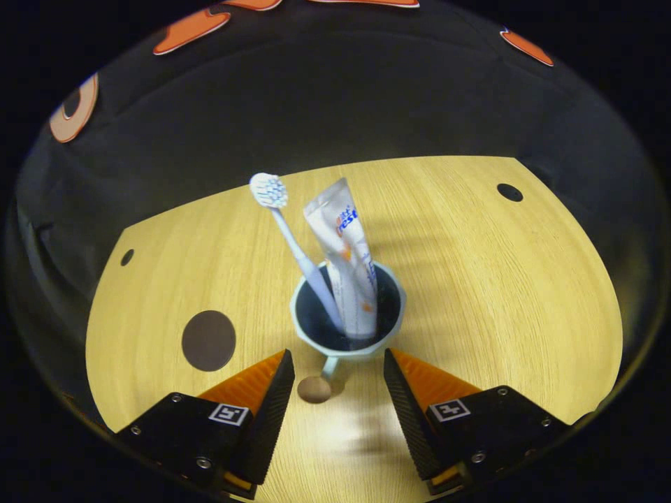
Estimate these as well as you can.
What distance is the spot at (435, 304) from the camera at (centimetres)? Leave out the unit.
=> 23.3
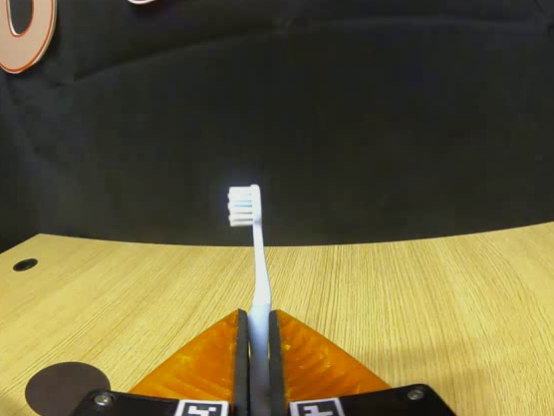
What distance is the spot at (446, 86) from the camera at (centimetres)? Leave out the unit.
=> 28.4
